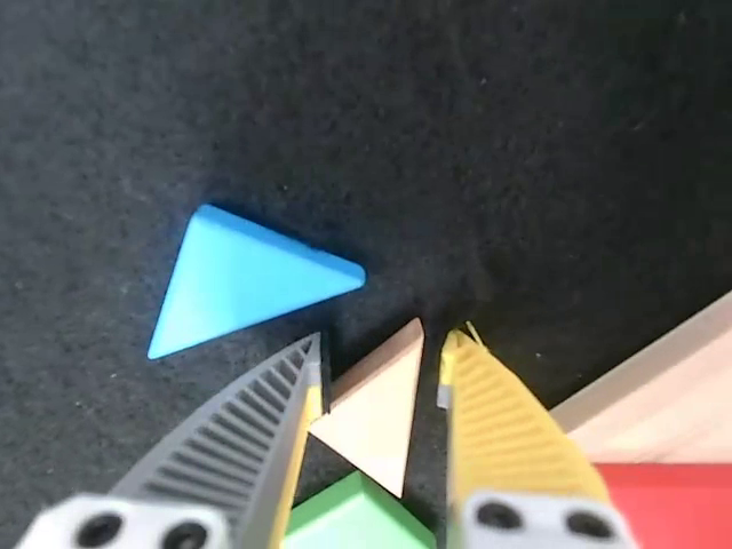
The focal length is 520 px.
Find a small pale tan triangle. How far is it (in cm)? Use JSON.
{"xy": [372, 416], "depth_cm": 12.5}
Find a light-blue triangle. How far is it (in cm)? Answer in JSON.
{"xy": [233, 281], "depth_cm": 10.7}
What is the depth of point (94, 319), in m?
0.117
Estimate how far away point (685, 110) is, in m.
0.098
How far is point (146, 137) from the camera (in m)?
0.097
